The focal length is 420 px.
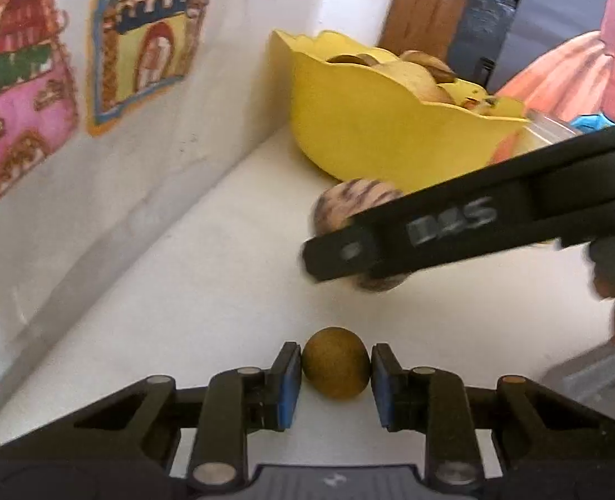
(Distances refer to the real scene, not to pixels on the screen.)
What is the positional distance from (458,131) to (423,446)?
191 millimetres

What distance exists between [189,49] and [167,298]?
114mm

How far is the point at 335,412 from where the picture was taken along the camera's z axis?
0.156 meters

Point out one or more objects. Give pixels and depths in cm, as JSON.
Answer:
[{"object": "white counter", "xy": [220, 279], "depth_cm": 20.1}, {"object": "small brown round fruit", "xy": [335, 362], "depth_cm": 13.8}]

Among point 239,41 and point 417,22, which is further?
point 417,22

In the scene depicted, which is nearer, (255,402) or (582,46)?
(255,402)

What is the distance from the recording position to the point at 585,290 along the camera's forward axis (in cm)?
29.0

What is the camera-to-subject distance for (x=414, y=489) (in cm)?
5.4

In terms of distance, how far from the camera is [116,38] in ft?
0.371

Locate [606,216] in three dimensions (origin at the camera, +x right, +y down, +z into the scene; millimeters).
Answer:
(61, -7, 69)

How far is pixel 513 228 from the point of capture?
80 mm

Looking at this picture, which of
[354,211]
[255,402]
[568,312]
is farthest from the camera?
[568,312]

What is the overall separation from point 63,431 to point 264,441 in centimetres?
8.7

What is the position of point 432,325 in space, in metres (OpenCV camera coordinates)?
(0.067, 0.041, 0.214)

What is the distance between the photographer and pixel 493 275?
0.887ft

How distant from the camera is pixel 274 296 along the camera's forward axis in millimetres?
203

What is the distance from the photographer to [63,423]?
67 millimetres

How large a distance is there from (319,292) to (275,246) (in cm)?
4.1
